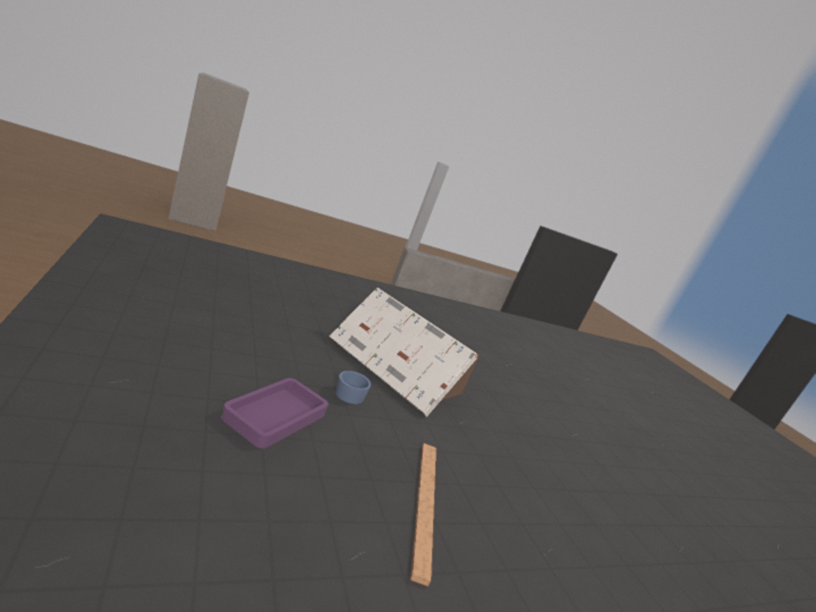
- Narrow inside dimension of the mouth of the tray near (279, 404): 0.042 m
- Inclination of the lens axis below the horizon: 18 degrees
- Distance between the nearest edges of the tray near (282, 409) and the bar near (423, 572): 0.096 m
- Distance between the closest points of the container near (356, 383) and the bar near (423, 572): 0.077 m
